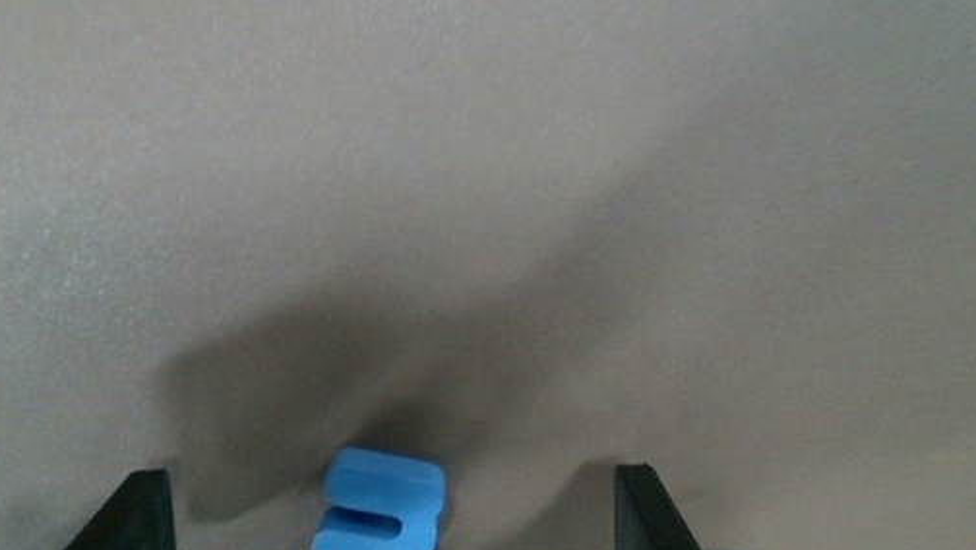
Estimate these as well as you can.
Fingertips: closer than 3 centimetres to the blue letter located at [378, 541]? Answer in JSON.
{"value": true}
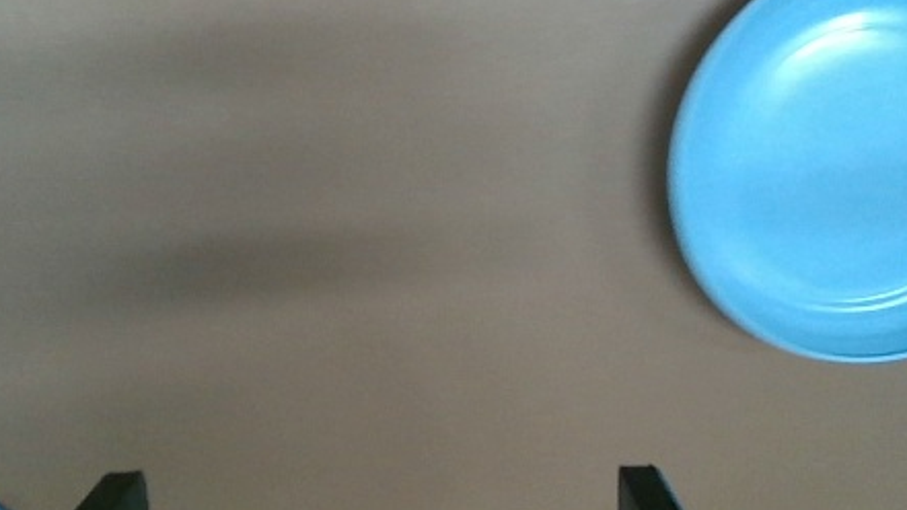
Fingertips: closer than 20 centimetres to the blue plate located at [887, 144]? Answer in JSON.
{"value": false}
